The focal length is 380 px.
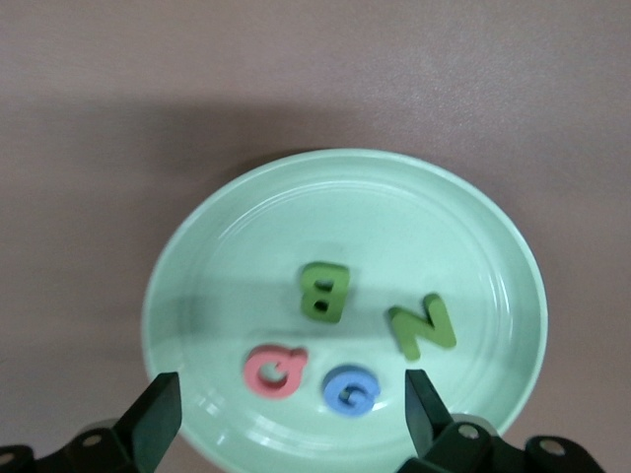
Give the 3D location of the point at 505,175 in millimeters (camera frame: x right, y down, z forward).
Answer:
(92, -31, 186)

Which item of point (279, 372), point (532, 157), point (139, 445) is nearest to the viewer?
point (139, 445)

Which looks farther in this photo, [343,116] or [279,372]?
[279,372]

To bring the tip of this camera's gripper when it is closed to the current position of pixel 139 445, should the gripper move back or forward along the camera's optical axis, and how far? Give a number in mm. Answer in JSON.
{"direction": "back", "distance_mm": 49}

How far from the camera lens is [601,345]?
0.213 m

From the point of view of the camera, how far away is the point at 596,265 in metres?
0.199

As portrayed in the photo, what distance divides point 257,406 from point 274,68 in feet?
0.597

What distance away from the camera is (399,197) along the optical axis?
18.3cm

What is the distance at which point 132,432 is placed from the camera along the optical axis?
0.113 meters

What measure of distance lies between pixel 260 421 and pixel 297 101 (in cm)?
17.8

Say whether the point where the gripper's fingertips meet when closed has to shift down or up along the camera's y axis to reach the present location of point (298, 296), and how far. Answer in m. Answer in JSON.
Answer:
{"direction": "up", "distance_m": 0.029}

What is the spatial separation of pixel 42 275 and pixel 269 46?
171 mm

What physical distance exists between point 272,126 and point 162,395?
0.123m

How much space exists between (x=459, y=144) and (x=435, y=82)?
3.1 centimetres

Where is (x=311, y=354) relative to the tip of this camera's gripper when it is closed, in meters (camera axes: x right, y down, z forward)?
(0.007, 0.005, 0.050)

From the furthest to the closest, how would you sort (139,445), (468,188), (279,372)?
(279,372), (468,188), (139,445)

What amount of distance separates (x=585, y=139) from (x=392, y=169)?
9.7 centimetres

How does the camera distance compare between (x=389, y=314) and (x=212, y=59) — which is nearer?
(x=212, y=59)

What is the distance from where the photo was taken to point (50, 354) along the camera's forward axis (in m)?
0.221

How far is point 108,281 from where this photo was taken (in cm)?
20.7

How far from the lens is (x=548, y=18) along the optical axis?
166mm

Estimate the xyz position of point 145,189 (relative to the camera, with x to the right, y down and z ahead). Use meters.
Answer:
(-0.087, -0.024, 0.191)

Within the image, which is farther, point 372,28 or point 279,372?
point 279,372

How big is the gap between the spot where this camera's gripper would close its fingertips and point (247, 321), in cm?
5.3

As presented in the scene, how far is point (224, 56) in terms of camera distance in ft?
0.566

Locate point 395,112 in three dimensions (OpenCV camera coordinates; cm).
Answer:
(3.7, -5.9, 17.8)

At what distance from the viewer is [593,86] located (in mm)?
173
